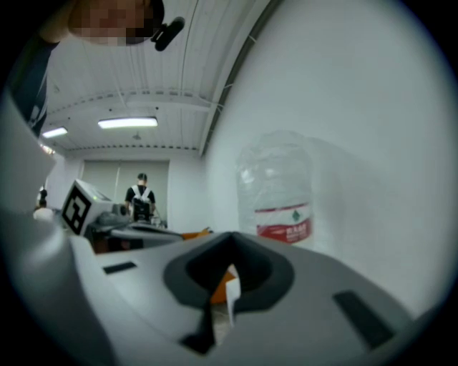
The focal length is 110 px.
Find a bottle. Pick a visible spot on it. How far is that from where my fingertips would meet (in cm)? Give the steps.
Where the fingertips would meet: pixel (224, 230), depth ~ 10.7 cm
Bottle: pixel (279, 189), depth ~ 25.7 cm
Ahead = object depth - fingertip depth = 25.7 - 10.7 = 15.0 cm
Right of the fingertips ~ 12.6 cm
Down from the fingertips ~ -2.9 cm
Distance = sqrt(ahead**2 + right**2 + down**2) = sqrt(15.0**2 + 12.6**2 + (-2.9)**2) = 19.8 cm
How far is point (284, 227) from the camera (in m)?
0.236
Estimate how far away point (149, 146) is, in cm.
271.2
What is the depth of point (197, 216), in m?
2.903
